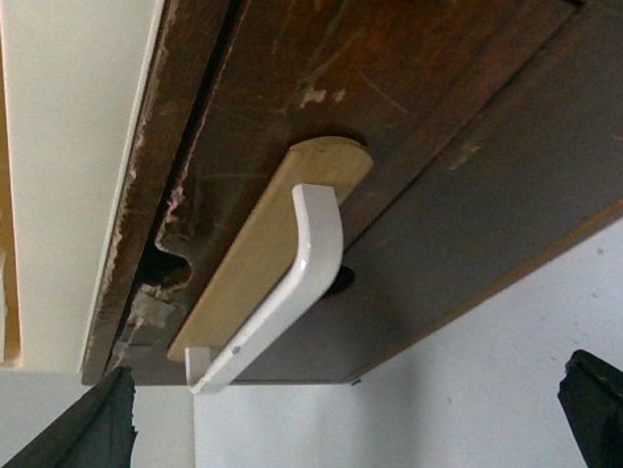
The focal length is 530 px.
Question: Which is closer to the camera if you compare point (25, 339) and point (471, 382)? Tell me briefly.
Answer: Should be point (25, 339).

Question: depth from camera for point (457, 332)
Answer in centimeters. Tell me briefly.
Answer: 33.2 cm, roughly.

Question: what depth is point (489, 64) at
Answer in centimeters. Tell me briefly.
Answer: 14.7 cm from the camera.

Question: So how far away from us is point (585, 348) in this picture? Answer in centimeters. Tell me briefly.
Answer: 25.3 cm or so.

